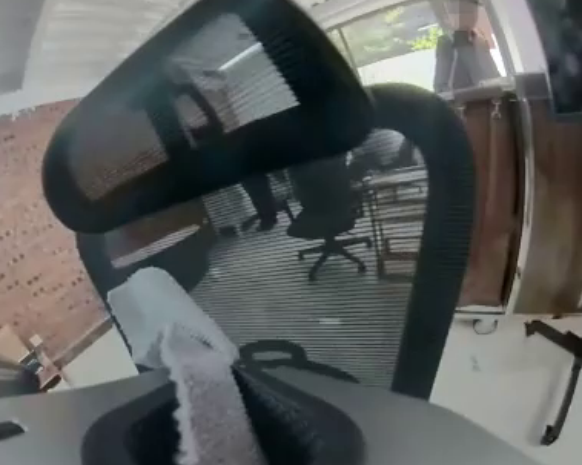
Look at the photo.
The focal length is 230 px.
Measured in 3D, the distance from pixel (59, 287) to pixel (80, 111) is 235 cm.
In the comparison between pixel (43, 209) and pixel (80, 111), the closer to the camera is pixel (80, 111).
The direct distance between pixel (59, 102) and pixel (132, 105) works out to 283 cm.
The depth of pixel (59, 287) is 142 cm.
